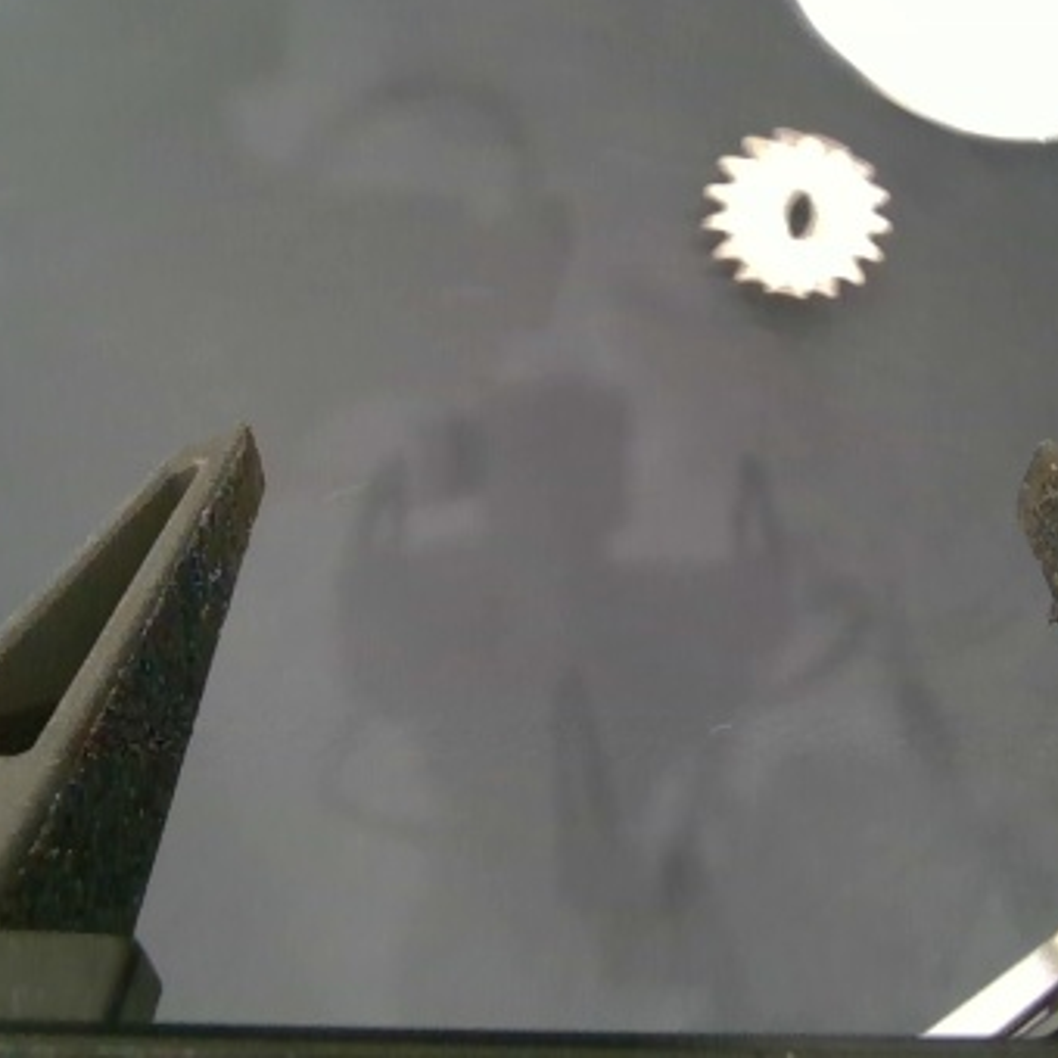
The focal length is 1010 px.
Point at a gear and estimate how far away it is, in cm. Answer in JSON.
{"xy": [795, 219], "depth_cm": 27.5}
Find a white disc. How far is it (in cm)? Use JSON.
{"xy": [1025, 48], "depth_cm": 28.8}
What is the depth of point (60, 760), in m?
0.075
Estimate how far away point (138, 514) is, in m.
0.103
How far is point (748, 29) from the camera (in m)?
0.288
